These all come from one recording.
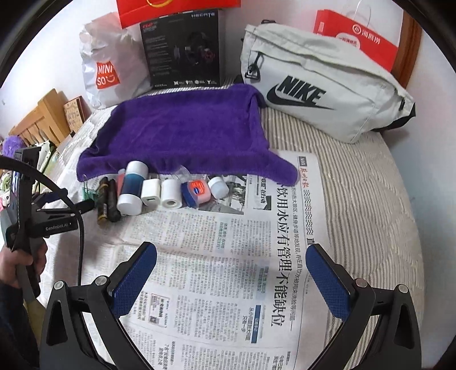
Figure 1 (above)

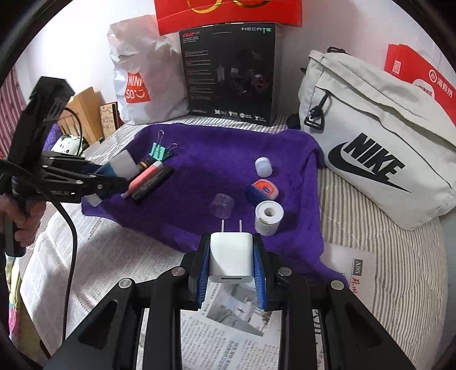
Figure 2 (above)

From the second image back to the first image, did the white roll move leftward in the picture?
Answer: yes
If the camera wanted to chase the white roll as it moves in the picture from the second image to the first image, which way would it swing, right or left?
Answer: left
